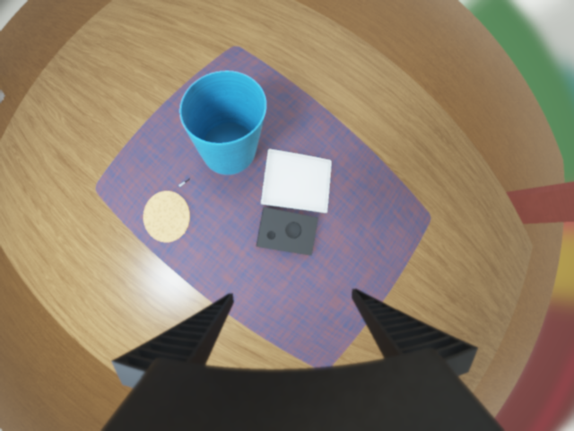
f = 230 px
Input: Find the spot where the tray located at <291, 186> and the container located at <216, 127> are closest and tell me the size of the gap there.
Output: ~2cm
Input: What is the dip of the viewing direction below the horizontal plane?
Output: ~79 degrees
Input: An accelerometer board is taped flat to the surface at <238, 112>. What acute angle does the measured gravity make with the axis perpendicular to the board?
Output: ~89 degrees
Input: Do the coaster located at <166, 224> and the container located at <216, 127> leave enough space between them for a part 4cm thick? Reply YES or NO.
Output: YES
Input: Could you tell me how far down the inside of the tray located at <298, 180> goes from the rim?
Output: ~1cm
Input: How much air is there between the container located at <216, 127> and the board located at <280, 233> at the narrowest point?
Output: ~7cm
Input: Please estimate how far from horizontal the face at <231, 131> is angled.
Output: ~0 degrees
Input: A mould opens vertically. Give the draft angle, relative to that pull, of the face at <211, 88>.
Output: ~0 degrees
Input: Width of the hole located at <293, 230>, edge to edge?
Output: ~3cm
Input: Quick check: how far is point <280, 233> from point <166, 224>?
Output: ~20cm
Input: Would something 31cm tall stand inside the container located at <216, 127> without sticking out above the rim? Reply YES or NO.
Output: NO
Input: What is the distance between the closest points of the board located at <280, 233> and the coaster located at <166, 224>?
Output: ~12cm
